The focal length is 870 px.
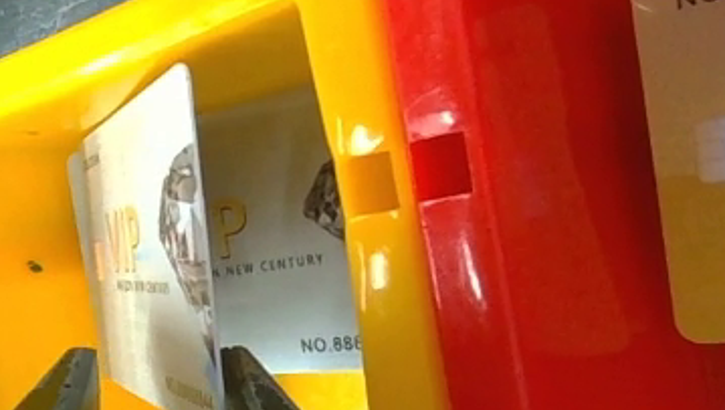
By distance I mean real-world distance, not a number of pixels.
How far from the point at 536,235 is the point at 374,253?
1.9 centimetres

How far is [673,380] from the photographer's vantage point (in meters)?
0.150

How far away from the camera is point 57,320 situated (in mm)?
192

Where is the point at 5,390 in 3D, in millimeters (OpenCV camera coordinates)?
(-77, 40, 177)

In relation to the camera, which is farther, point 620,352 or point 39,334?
point 39,334

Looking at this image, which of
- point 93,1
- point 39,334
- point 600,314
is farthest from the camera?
point 93,1

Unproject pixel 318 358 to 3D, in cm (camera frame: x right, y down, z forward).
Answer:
(-0.9, 2.9, 16.8)

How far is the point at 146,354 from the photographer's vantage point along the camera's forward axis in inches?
5.92

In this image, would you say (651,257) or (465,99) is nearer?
(465,99)

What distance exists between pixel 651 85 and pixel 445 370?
5.5cm

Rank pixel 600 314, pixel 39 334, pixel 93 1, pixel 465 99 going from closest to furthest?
pixel 465 99, pixel 600 314, pixel 39 334, pixel 93 1

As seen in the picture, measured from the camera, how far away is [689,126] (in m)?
0.134

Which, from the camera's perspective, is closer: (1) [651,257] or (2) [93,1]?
(1) [651,257]

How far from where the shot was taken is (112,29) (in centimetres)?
13.1

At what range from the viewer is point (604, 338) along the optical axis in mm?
126

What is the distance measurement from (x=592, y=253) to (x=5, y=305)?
122mm

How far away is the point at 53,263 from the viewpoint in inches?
7.58

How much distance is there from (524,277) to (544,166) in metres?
0.017

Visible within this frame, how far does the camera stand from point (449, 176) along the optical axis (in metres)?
0.105

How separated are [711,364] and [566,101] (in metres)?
0.065

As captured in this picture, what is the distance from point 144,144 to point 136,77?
0.036 ft

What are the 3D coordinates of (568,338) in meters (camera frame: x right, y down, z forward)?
(0.025, 0.017, 0.115)

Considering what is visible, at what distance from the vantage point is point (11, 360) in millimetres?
180
